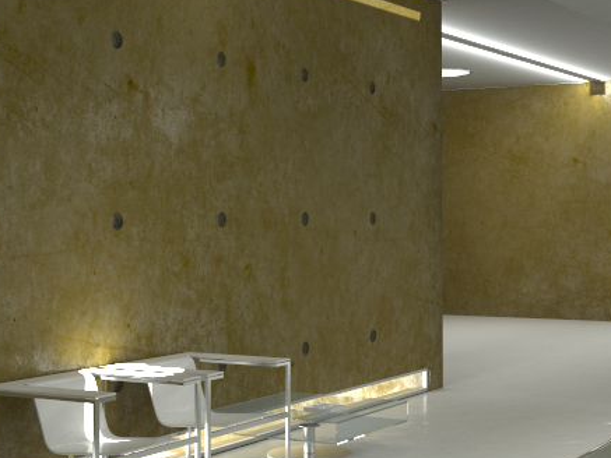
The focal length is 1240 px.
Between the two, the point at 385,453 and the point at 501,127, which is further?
the point at 501,127

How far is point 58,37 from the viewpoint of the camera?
255 inches

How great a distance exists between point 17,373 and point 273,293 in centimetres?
237

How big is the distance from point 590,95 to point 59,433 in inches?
484

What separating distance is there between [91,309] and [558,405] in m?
4.26

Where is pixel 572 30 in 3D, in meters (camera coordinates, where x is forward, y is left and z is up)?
(12.14, -2.64, 1.97)

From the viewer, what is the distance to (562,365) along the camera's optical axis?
1202cm

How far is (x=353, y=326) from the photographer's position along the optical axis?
9199 mm

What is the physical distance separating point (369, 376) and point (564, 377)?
2502mm

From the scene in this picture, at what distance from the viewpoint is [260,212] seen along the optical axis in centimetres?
813

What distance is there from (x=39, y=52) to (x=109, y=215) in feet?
3.26

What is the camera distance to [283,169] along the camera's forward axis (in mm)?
8356

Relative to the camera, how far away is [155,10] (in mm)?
7171

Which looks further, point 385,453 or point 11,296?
point 385,453

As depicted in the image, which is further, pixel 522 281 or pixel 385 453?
pixel 522 281

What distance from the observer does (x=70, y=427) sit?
6.17 metres

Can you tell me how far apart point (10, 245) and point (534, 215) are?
39.7ft

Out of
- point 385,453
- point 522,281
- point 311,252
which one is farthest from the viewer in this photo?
point 522,281

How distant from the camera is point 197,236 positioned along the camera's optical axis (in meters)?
7.53

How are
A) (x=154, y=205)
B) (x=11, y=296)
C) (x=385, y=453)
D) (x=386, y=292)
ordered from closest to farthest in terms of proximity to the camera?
(x=11, y=296) → (x=154, y=205) → (x=385, y=453) → (x=386, y=292)

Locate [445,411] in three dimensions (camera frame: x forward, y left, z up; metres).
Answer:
(9.29, -1.05, -1.37)

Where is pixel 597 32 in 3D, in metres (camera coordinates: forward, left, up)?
(12.32, -2.94, 1.98)

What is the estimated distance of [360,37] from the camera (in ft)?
30.4
